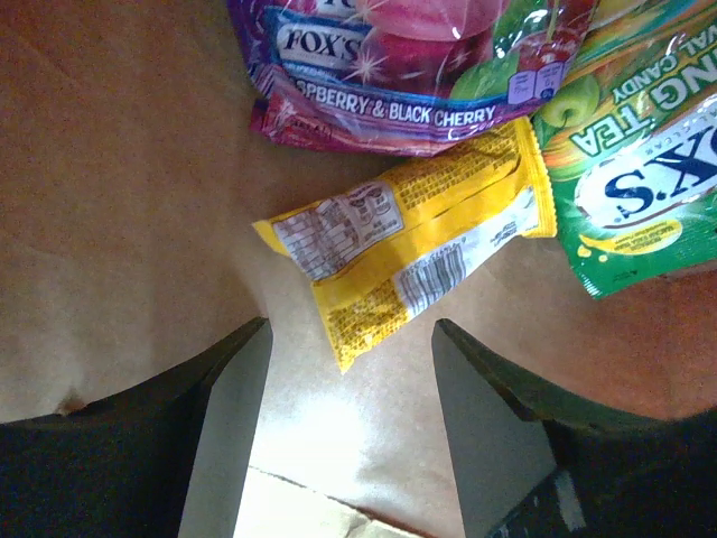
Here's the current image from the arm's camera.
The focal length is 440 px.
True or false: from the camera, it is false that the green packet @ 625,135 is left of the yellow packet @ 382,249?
true
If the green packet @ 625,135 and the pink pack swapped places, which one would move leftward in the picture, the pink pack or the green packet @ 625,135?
the green packet
